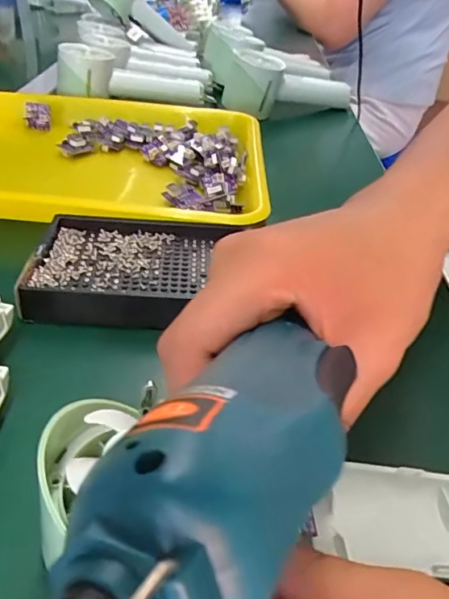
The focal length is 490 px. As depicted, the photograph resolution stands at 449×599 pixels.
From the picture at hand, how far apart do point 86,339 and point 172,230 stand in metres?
0.106

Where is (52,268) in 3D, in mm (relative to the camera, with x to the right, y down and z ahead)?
(-106, -19, 298)

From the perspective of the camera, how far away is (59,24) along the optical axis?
1.199 m

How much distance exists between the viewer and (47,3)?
1201 mm

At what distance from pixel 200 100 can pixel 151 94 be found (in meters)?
0.068

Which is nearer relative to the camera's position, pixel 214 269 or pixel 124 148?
pixel 214 269

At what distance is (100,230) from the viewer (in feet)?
1.107

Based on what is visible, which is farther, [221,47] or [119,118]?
[221,47]

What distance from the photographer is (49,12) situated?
3.988ft

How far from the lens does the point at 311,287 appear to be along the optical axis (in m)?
0.169

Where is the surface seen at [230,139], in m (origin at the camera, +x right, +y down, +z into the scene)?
(0.005, -0.161, 0.502)

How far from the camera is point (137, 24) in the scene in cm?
73.1

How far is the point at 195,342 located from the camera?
156 millimetres

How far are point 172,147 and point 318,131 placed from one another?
10.61 inches

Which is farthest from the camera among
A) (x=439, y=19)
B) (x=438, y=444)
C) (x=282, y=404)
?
(x=439, y=19)

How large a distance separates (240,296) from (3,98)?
19.65 inches

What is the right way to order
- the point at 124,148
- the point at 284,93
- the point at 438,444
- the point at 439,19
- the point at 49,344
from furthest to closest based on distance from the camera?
the point at 439,19
the point at 284,93
the point at 124,148
the point at 49,344
the point at 438,444

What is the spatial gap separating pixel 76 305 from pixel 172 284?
6.0cm

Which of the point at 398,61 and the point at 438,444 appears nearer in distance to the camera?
the point at 438,444

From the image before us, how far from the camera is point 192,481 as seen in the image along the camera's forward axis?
0.075 meters

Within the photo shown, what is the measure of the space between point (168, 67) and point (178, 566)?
2.278 ft

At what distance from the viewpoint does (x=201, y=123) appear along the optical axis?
52.6 centimetres

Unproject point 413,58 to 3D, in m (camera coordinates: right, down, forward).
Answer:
(0.411, -0.526, 1.122)
